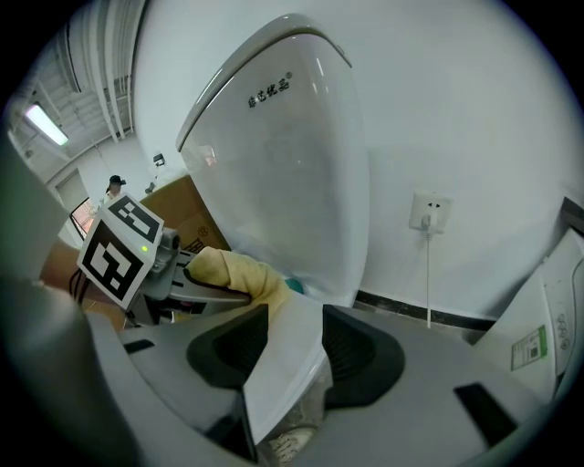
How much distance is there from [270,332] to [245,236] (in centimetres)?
18.5

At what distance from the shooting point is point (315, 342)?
0.130 m

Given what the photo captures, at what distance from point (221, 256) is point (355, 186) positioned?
17.7cm

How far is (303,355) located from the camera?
12.3cm

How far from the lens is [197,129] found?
155mm

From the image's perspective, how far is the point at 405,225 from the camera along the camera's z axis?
27.5 cm

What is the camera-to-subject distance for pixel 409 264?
1.048 feet

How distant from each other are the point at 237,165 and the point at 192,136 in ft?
0.440

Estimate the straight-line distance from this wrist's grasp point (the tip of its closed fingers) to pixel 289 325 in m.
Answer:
0.074

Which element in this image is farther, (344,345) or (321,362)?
(321,362)

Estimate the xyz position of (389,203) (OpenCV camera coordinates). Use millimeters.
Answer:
(217, -73, 272)

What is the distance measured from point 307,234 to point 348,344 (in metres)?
0.117

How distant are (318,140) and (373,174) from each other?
0.764 ft

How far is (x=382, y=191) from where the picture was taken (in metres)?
0.266

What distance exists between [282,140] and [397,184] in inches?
10.42

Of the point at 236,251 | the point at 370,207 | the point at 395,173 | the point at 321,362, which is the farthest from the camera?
the point at 236,251

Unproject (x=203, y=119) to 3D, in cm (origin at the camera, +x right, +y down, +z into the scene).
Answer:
(-12.4, -16.1, 13.6)

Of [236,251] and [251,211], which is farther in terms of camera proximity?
[236,251]

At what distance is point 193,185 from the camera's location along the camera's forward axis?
370 millimetres

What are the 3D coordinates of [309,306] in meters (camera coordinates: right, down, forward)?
(0.020, 0.089, 0.162)

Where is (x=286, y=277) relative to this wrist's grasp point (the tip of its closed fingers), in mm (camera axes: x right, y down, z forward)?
(-6, 29, 157)

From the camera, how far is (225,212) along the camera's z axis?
262mm

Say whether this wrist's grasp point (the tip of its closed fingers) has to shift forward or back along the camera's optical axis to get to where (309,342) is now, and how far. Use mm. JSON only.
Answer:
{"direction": "forward", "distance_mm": 25}

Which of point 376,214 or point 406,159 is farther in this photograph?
point 376,214

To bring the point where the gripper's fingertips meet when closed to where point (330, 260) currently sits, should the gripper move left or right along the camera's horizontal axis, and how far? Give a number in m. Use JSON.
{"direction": "right", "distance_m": 0.054}

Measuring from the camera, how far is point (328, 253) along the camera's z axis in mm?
163

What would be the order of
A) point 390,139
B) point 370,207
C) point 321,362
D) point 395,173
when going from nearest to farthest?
point 321,362, point 390,139, point 395,173, point 370,207
